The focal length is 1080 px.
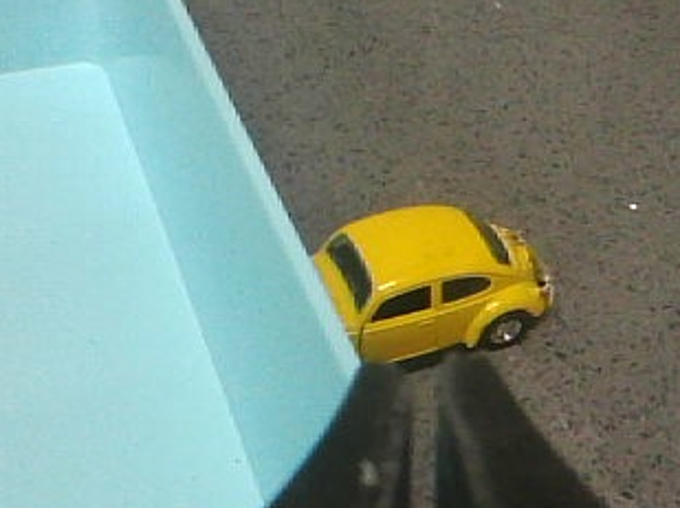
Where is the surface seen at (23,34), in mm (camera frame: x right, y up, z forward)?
(-129, 91, 453)

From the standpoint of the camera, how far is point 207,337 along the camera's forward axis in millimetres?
362

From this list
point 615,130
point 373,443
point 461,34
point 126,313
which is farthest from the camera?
point 461,34

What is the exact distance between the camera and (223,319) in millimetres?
334

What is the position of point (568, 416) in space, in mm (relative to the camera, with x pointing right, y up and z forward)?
(74, -53, 353)

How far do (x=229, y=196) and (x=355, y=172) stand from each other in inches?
5.77

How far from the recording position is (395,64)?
49.7 centimetres

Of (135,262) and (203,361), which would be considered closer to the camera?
(203,361)

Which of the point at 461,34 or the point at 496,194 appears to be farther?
the point at 461,34

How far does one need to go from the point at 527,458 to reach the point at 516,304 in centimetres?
27.3

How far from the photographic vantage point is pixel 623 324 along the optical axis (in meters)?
0.382

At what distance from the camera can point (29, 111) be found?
1.475 feet

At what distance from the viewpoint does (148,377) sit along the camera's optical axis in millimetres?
356

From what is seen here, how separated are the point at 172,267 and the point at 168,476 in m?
0.086

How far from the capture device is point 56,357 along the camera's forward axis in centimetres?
36.2

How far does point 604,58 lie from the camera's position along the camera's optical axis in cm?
50.6

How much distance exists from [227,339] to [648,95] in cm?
25.1

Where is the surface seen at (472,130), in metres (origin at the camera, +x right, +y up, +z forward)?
(0.057, 0.053, 0.462)

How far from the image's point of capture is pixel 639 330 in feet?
1.248

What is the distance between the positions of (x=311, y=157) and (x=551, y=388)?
145 mm

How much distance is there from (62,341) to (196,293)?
0.149 ft

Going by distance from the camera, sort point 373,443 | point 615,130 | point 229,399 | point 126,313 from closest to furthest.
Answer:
1. point 373,443
2. point 229,399
3. point 126,313
4. point 615,130

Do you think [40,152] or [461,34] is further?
[461,34]
